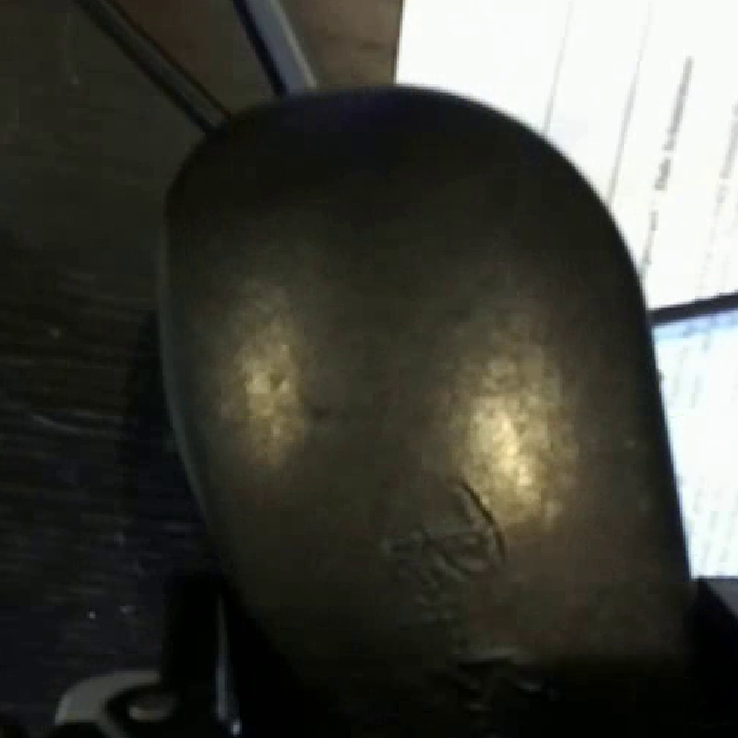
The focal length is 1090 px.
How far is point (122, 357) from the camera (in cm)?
24.3
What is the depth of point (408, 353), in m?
0.15
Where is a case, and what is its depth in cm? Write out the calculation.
Pixel: (420, 331)
Endpoints: (207, 522), (669, 446)
Size in pixels = sqrt((669 - 207)**2 + (522 - 446)**2) = 468 px
Physical size ~ 6.6 cm
Depth = focal length * physical size / size in pixels = 1090 * 6.6 / 468 = 15.4 cm
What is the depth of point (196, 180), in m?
0.16
